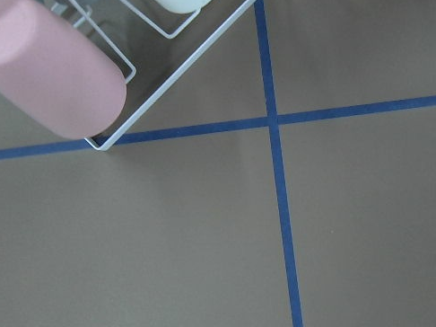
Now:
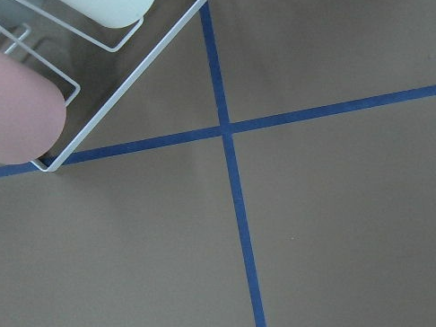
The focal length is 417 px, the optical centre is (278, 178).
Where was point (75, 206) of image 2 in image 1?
[122, 185]
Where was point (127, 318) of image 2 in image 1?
[165, 298]
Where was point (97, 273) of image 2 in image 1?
[139, 252]
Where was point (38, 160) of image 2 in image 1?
[91, 138]
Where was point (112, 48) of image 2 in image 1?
[169, 35]
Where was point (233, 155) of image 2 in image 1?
[278, 146]
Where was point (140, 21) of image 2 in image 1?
[197, 11]
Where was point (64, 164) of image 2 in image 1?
[115, 144]
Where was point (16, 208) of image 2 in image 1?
[65, 184]
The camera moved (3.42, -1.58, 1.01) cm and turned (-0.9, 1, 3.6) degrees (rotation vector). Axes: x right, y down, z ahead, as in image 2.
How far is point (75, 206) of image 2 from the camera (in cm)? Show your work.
Same point in image 1: (122, 185)
Lens distortion: small
With the camera's turn undone = (122, 185) rotated by (0.9, -1, -3.6) degrees = (114, 189)
Shift in x = 114 - 75 = 39 px
Pixels from centre = 114 - 278 = -164 px
Depth = (focal length * move right - pixels from centre * move ahead) / shift = (417 * 3.42 - (-164) * 1.01) / 39 = (1426.14 - (-165.64)) / 39 = 1591.78 / 39 = 40.8 cm
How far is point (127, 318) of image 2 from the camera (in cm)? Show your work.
Same point in image 1: (165, 298)
Lens distortion: small
With the camera's turn undone = (165, 298) rotated by (0.9, -1, -3.6) degrees = (165, 299)
Shift in x = 165 - 127 = 38 px
Pixels from centre = 165 - 278 = -113 px
Depth = (focal length * move right - pixels from centre * move ahead) / shift = (417 * 3.42 - (-113) * 1.01) / 38 = (1426.14 - (-114.13)) / 38 = 1540.27 / 38 = 40.5 cm
